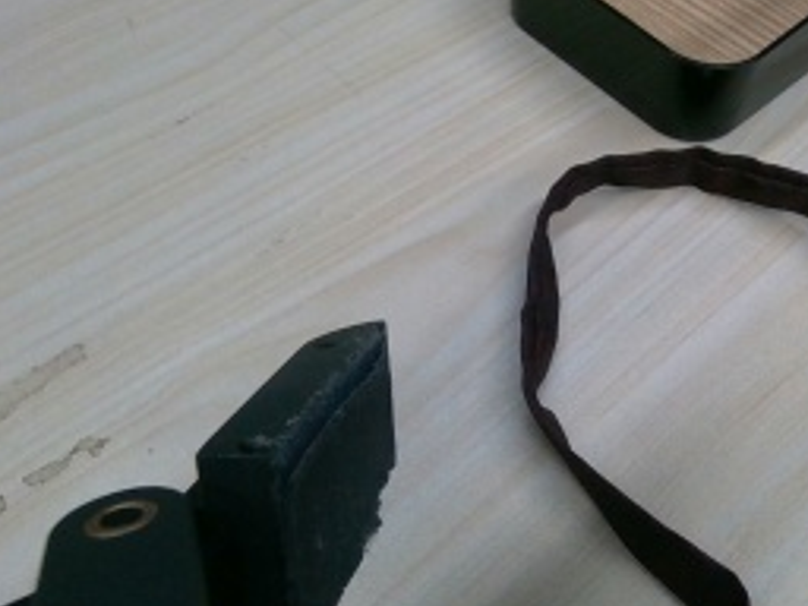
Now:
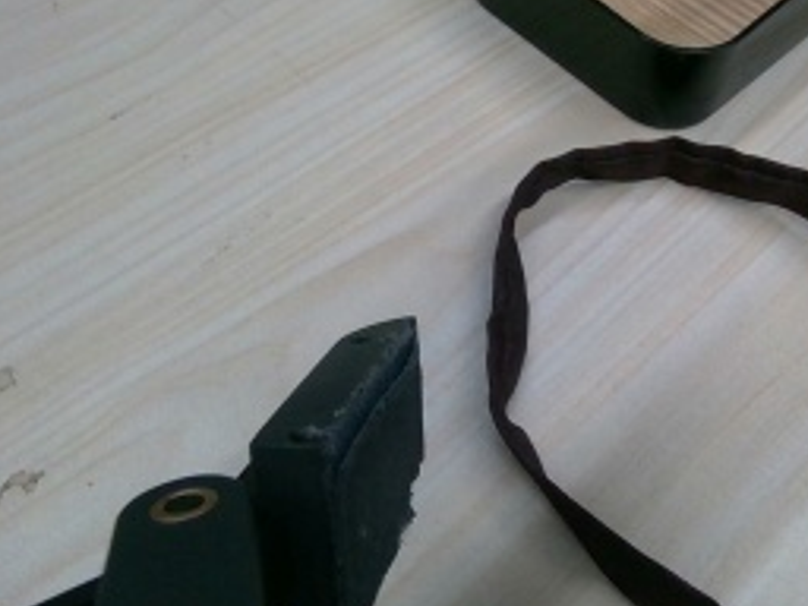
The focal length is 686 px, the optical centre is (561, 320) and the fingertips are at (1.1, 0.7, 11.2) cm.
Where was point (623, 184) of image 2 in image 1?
[650, 191]
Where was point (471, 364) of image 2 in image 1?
[506, 351]
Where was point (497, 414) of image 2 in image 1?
[530, 397]
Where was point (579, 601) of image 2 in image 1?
[604, 573]
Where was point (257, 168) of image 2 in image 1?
[309, 170]
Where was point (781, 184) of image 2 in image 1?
[799, 192]
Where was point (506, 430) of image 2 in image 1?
[538, 413]
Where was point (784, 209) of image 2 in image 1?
[802, 216]
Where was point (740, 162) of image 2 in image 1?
[761, 171]
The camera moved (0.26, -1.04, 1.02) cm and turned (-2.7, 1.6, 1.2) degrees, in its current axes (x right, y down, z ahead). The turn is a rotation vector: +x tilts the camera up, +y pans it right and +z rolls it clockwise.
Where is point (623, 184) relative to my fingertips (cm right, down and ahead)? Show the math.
Match in image 1: (650, 191)
Lens distortion: small
Without the rotation = (650, 191) rotated by (2.7, -1.6, -1.2) degrees = (628, 156)
Shift in y = 156 − 184 = -28 px
Pixels from centre = 156 − 320 = -164 px
Depth = (focal length × move down − pixels from centre × move ahead) ÷ shift = (686 × (-1.04) − (-164) × 1.02) ÷ (-28) = (-713.44 − (-167.28)) ÷ (-28) = -546.16 ÷ (-28) = 19.5 cm
Right of the camera = (x − centre x) × depth ÷ focal length = (623 − 561) × 19.5 ÷ 686 = 1.8 cm
Down from the camera = (y − centre y) × depth ÷ focal length = (184 − 320) × 19.5 ÷ 686 = -3.9 cm
Offset = (right, down, depth) − fingertips = (1.8, -3.9, 19.5) − (1.1, 0.7, 11.2) = (0.7, -4.6, 8.3) cm
Would the fingertips close on that exact spot? no
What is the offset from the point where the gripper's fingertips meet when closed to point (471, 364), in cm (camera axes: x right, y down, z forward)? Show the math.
Match in image 1: (506, 351)
Lens distortion: small
Without the rotation = (506, 351) rotated by (2.7, -1.6, -1.2) degrees = (487, 320)
Shift in y = 320 − 364 = -44 px
Pixels from centre = 320 − 320 = 0 px
Depth = (focal length × move down − pixels from centre × move ahead) ÷ shift = (686 × (-1.04) − 0 × 1.02) ÷ (-44) = (-713.44 − 0) ÷ (-44) = -713.44 ÷ (-44) = 16.2 cm
Right of the camera = (x − centre x) × depth ÷ focal length = (471 − 561) × 16.2 ÷ 686 = -2.1 cm
Down from the camera = (y − centre y) × depth ÷ focal length = (364 − 320) × 16.2 ÷ 686 = 1.0 cm
Offset = (right, down, depth) − fingertips = (-2.1, 1.0, 16.2) − (1.1, 0.7, 11.2) = (-3.2, 0.3, 5.0) cm
Would the fingertips close on that exact spot? no
